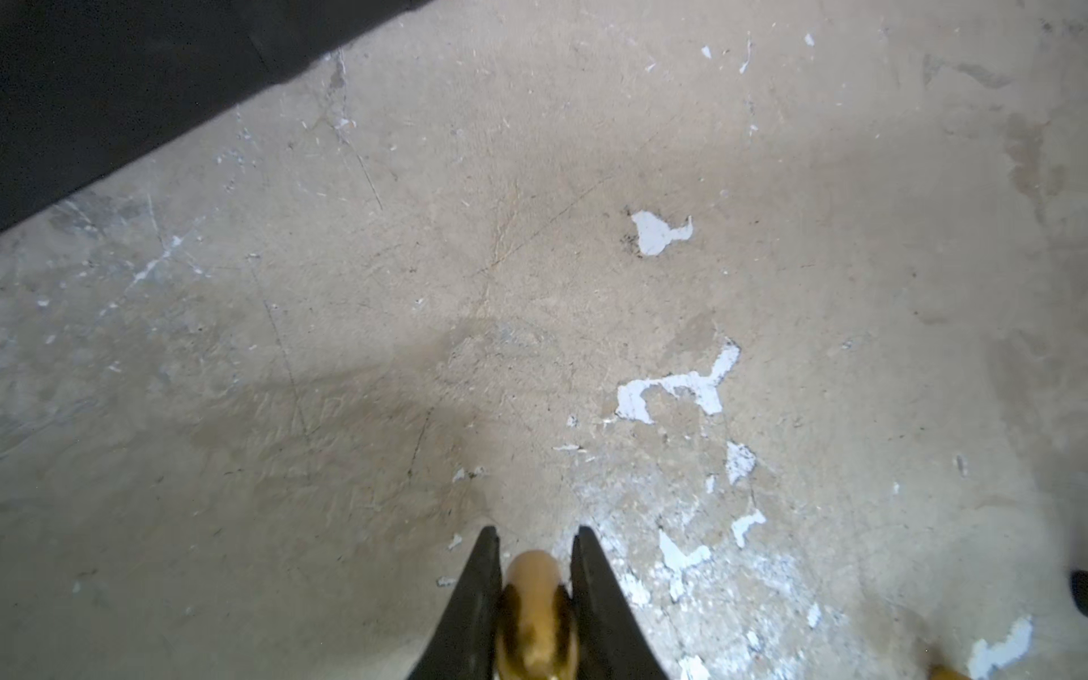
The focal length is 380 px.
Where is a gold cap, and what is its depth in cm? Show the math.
Pixel: (532, 606)
Endpoints: (500, 615), (573, 615)
Span in the image = 573 - 500 = 73 px
Physical span ~ 1.4 cm
Distance = focal length * physical span / span in the image = 380 * 1.4 / 73 = 7.3 cm
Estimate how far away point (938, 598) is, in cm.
15.7
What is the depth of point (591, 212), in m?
0.173
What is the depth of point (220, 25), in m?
0.130
